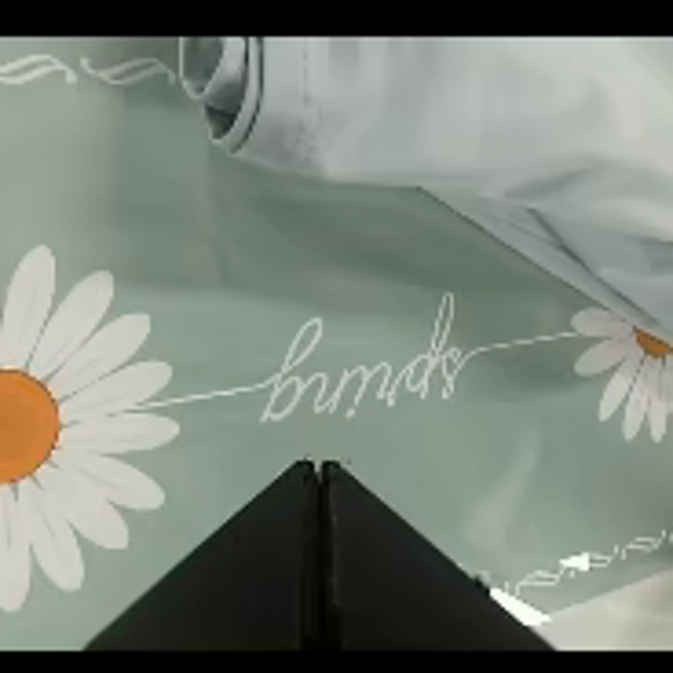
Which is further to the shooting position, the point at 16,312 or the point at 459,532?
the point at 459,532

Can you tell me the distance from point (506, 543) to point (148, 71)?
0.254 metres

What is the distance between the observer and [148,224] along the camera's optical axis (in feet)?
1.009

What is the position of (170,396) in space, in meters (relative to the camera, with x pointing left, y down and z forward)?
(0.060, 0.022, 0.315)

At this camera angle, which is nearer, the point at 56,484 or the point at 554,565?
the point at 56,484

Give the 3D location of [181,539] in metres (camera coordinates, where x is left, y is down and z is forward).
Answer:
(0.057, 0.075, 0.321)

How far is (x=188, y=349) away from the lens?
318 mm

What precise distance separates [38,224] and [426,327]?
161 millimetres

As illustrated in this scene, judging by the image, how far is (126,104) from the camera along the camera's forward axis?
30.1 centimetres

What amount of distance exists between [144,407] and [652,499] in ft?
0.901

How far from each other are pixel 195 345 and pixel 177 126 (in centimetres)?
7.8

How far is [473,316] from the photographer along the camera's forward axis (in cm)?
38.2

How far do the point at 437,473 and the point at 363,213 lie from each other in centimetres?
11.6

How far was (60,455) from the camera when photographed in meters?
0.297

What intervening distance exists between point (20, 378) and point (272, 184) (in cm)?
11.5

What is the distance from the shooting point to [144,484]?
1.025 feet

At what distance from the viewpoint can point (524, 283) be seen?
1.297 ft

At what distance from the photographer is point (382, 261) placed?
0.357 metres

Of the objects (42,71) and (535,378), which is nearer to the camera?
(42,71)

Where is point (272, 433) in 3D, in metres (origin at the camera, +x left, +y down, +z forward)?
(0.025, 0.037, 0.337)

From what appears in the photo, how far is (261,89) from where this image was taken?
25.5cm
